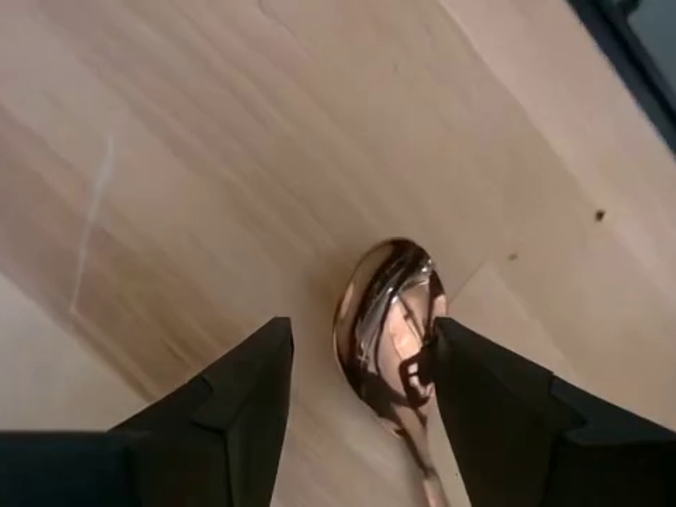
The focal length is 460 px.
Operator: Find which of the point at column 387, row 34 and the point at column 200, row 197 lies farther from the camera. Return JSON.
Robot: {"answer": "point at column 387, row 34"}
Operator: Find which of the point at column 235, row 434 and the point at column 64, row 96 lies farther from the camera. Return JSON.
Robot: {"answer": "point at column 64, row 96"}
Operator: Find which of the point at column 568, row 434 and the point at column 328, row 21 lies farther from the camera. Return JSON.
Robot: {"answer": "point at column 328, row 21"}
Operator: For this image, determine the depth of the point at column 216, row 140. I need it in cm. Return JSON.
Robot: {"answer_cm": 11.3}
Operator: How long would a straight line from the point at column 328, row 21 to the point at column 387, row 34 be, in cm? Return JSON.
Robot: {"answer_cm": 1.8}
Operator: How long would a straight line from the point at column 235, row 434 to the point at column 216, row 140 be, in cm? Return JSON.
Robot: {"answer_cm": 7.8}
